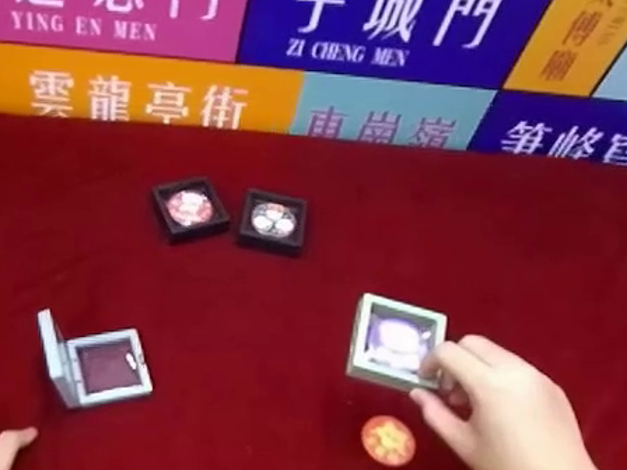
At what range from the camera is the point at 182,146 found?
0.90m

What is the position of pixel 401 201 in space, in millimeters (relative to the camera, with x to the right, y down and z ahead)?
(95, -36, 903)

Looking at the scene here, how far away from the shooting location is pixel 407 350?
2.032 feet

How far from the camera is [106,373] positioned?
26.10 inches

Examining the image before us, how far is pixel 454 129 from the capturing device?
988 mm

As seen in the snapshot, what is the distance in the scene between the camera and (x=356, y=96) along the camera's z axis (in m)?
0.94

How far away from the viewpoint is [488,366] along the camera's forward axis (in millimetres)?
556

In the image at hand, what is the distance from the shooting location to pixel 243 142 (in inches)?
36.54

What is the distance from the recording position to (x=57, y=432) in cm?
62.6

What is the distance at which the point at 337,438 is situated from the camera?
0.69 metres
